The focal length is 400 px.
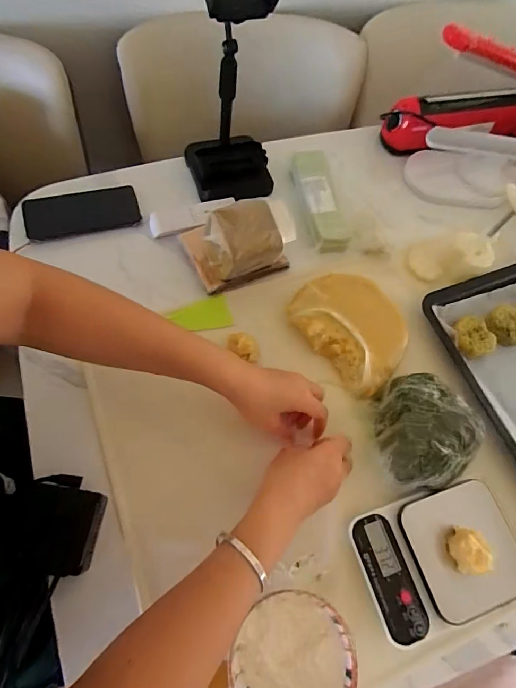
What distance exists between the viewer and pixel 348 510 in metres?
0.455

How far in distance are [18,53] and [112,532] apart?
694 mm

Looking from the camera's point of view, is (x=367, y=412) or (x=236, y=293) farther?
(x=236, y=293)

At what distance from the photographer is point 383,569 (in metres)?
0.435

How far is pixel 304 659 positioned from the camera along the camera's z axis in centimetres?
37.5

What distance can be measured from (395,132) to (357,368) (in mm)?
464

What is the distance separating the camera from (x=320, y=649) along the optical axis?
37.9 centimetres

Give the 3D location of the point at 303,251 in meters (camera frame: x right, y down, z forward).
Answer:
(0.069, -0.140, 0.609)

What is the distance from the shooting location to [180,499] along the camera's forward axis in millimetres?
448

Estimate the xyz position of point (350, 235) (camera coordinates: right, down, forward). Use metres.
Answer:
(0.138, -0.164, 0.607)

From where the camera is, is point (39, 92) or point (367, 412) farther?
point (39, 92)

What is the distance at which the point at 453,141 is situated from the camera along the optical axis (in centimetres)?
64.3

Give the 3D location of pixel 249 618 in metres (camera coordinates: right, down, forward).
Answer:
(-0.008, 0.263, 0.380)

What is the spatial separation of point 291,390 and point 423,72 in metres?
0.852

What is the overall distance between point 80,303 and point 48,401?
0.180 m

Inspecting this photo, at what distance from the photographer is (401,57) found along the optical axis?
2.795ft

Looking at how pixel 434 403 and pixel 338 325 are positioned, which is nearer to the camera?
pixel 434 403

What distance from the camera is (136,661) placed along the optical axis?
29.6 cm

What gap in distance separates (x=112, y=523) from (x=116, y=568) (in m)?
0.044

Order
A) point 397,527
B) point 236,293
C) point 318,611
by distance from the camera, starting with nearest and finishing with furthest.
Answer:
point 318,611 → point 397,527 → point 236,293

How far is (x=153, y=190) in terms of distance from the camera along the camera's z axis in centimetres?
62.1

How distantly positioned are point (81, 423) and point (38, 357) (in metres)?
0.104

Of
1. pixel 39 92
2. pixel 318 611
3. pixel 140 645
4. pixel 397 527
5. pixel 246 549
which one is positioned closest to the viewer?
pixel 140 645
